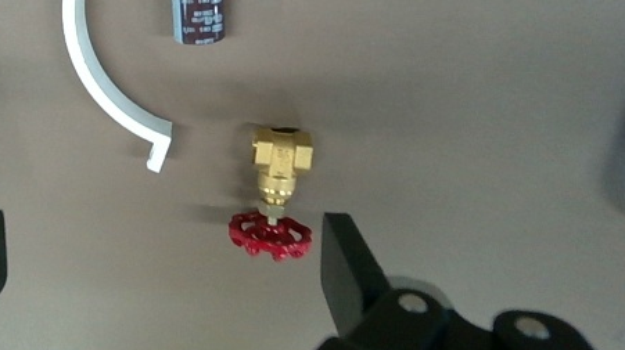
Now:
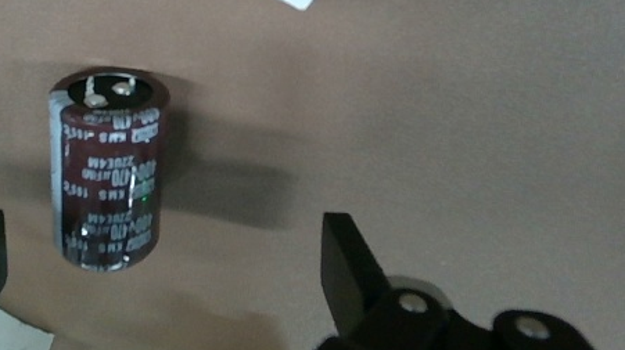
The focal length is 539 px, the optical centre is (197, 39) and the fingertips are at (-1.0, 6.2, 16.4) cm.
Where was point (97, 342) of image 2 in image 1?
[196, 123]
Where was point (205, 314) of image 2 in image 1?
[253, 94]
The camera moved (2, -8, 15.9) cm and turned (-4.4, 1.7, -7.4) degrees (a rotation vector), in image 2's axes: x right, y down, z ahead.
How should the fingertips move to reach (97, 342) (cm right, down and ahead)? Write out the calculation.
Match in image 1: (196, 123)
Lens distortion: small
Without the rotation = (196, 123) rotated by (4.4, -1.7, 7.4) degrees = (172, 79)
Shift in y = 79 - 342 = -263 px
Pixels from centre = 79 - 39 = 40 px
Depth = (focal length · move down - pixels from centre · move ahead) / shift = (539 · (-8) - 40 · 15.9) / (-263) = (-4312 - 636) / (-263) = -4948 / (-263) = 18.8 cm
Right of the camera = (x - centre x) · depth / focal length = (97 - 197) · 18.8 / 539 = -3.5 cm
Down from the camera = (y - centre y) · depth / focal length = (342 - 39) · 18.8 / 539 = 10.6 cm
From the fingertips = (right, down, depth) - fingertips = (-3.5, 10.6, 18.8) - (-1.0, 6.2, 16.4) = (-2.5, 4.4, 2.4) cm
Is that point where the fingertips would close? no
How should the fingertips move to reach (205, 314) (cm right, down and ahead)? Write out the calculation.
Match in image 1: (253, 94)
Lens distortion: small
Without the rotation = (253, 94) rotated by (4.4, -1.7, 7.4) degrees = (232, 58)
Shift in y = 58 - 314 = -256 px
Pixels from centre = 58 - 39 = 19 px
Depth = (focal length · move down - pixels from centre · move ahead) / shift = (539 · (-8) - 19 · 15.9) / (-256) = (-4312 - 302.1) / (-256) = -4614.1 / (-256) = 18.0 cm
Right of the camera = (x - centre x) · depth / focal length = (205 - 197) · 18.0 / 539 = 0.3 cm
Down from the camera = (y - centre y) · depth / focal length = (314 - 39) · 18.0 / 539 = 9.2 cm
From the fingertips = (right, down, depth) - fingertips = (0.3, 9.2, 18.0) - (-1.0, 6.2, 16.4) = (1.3, 3.0, 1.6) cm
Is that point where the fingertips would close? no
